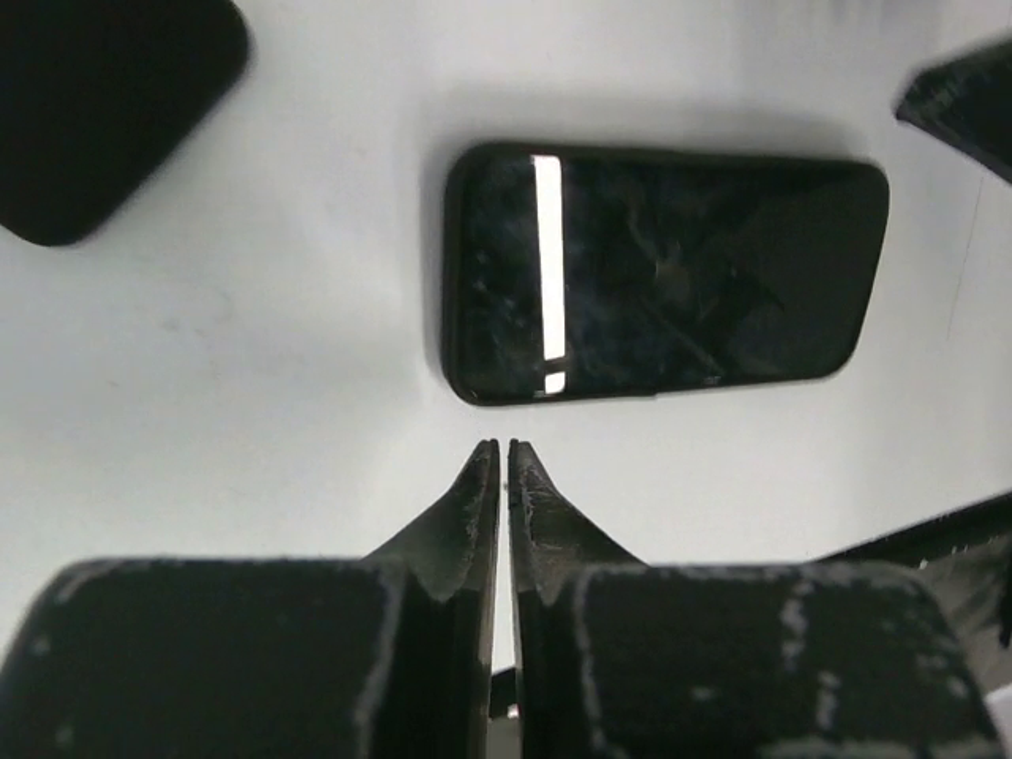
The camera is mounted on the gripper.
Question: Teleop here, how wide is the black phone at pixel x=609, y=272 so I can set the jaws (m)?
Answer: 0.073m

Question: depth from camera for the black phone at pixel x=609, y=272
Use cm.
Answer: 18.2cm

